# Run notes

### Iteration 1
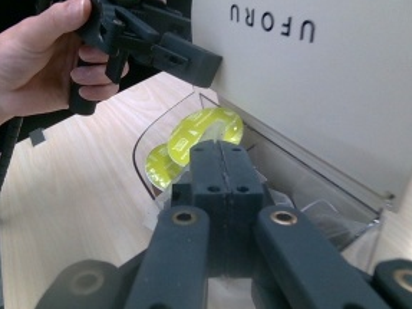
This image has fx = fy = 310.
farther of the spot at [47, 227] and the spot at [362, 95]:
The spot at [47, 227].
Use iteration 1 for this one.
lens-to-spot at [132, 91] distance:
53.5cm.

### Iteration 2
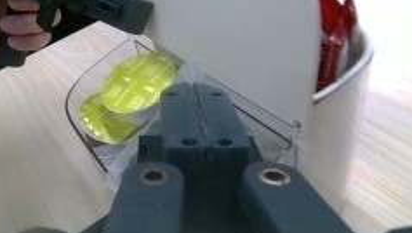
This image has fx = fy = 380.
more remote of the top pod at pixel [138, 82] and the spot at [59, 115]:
The spot at [59, 115].
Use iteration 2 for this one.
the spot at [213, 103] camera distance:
10.7cm.
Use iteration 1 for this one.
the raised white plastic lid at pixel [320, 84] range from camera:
14.1cm.
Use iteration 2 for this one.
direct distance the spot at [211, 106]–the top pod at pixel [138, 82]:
15.0cm.
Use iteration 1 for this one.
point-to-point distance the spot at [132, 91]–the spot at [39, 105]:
28.5cm.
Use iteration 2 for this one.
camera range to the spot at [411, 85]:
37.5cm.
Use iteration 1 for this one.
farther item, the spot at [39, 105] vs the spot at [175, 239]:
The spot at [39, 105].
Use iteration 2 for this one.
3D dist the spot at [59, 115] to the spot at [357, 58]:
33.0cm.
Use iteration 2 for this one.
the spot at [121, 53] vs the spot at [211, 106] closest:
The spot at [211, 106].
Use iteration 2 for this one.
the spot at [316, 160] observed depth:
21.1cm.
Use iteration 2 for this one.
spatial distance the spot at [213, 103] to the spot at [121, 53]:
18.9cm.
